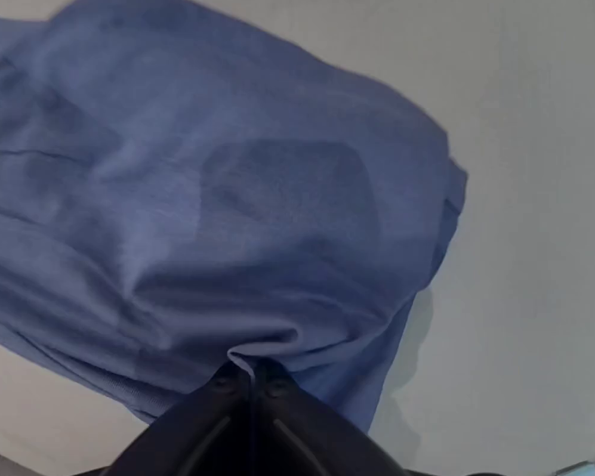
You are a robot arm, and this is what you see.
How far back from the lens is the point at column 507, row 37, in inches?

6.9 in

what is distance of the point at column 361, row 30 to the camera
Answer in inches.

6.4 in

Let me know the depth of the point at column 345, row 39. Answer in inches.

6.4 in

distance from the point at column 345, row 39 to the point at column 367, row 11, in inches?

1.1 in

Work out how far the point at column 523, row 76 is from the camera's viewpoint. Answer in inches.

6.8 in

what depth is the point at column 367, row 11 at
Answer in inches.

6.4 in

